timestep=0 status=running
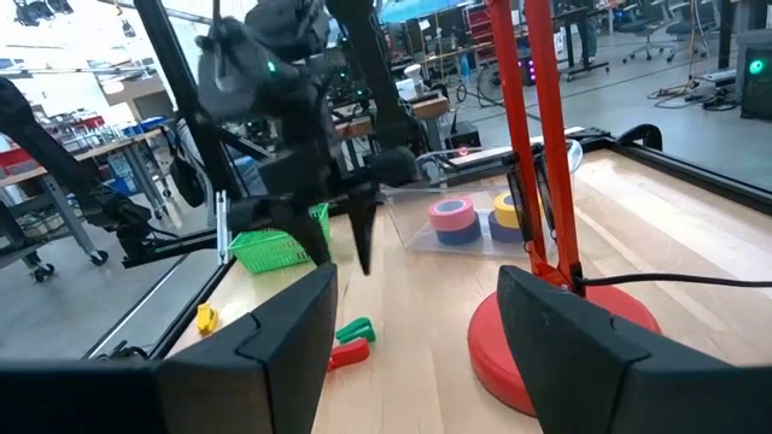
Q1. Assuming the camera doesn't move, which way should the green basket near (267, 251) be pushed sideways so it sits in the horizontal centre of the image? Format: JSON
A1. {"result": "right"}

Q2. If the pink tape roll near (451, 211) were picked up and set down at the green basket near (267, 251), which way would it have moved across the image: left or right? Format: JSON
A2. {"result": "left"}

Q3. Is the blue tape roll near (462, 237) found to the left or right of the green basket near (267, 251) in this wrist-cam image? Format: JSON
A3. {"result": "right"}

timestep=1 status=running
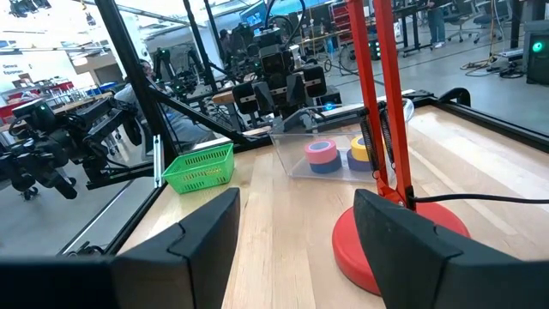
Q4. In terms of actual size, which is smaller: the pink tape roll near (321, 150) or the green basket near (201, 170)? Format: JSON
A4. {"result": "pink tape roll"}

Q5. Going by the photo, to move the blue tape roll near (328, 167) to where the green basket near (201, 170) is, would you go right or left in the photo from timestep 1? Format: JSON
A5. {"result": "left"}

